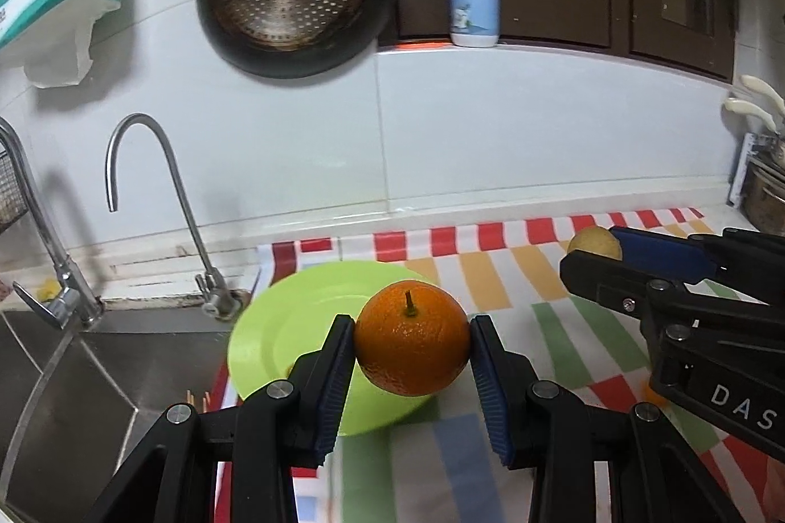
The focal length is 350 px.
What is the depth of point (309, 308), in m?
0.357
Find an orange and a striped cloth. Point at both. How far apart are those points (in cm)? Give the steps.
Orange: pixel (411, 337), depth ≈ 9.4 cm
Striped cloth: pixel (411, 505), depth ≈ 18.6 cm
Difference in the image plane ≈ 15.5 cm
Depth difference = 18.6 − 9.4 = 9.2 cm
Total distance = √(difference in the image plane² + depth difference²) = √(15.5² + 9.2²) = 18.0 cm
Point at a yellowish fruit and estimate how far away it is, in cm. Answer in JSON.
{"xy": [594, 240], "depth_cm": 13.7}
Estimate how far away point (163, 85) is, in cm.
32.1
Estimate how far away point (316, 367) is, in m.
0.085
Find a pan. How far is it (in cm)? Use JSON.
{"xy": [309, 1], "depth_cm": 27.6}
